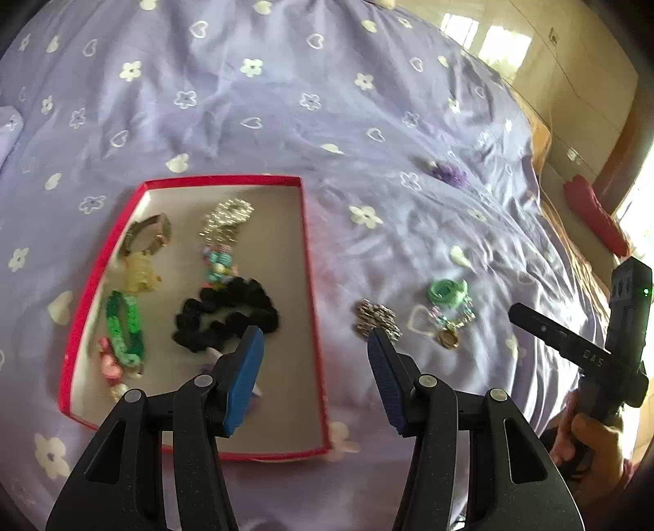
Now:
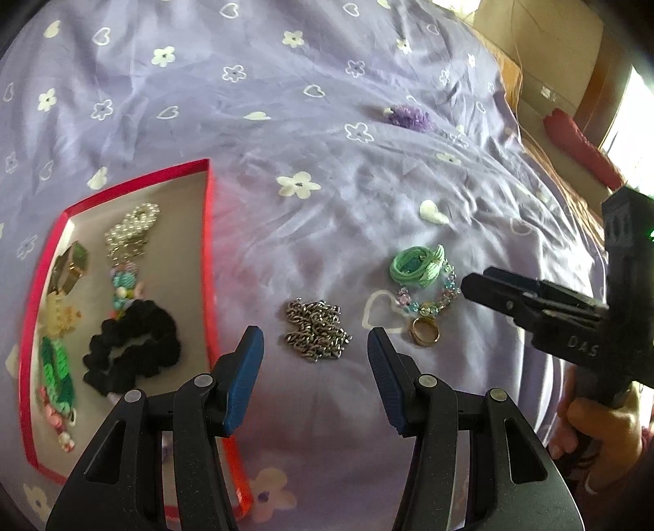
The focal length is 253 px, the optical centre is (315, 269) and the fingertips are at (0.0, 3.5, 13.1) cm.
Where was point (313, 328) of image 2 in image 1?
[376, 322]
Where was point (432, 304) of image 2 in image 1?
[454, 321]
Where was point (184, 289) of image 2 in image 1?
[280, 277]
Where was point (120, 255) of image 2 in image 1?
[214, 237]
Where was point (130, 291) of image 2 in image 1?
[227, 269]
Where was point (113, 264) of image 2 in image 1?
[205, 243]
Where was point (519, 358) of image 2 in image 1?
[512, 371]
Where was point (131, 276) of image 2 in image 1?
[228, 256]
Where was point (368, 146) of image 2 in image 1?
[417, 194]
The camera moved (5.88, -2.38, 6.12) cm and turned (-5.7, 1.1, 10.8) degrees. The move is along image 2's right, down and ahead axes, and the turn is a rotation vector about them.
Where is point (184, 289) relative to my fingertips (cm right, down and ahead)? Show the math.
Same point in image 1: (280, 277)
Lens distortion: too large to triangulate
Depth by eye ≈ 17.1 cm
Right of the camera ≈ -9.8 cm
Down from the camera ≈ 1.5 cm
From the fingertips = (right, down, depth) − fingertips = (-9.8, 1.5, 17.1) − (0.0, 3.5, 13.1) = (-9.8, -2.0, 4.0) cm
Between the fingers? no
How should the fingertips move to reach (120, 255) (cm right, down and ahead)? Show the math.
Same point in image 1: (214, 237)
Lens distortion: too large to triangulate
Depth by eye ≈ 17.4 cm
Right of the camera ≈ -17.1 cm
Down from the camera ≈ -1.2 cm
From the fingertips = (right, down, depth) − fingertips = (-17.1, -1.2, 17.4) − (0.0, 3.5, 13.1) = (-17.1, -4.7, 4.3) cm
Between the fingers? no
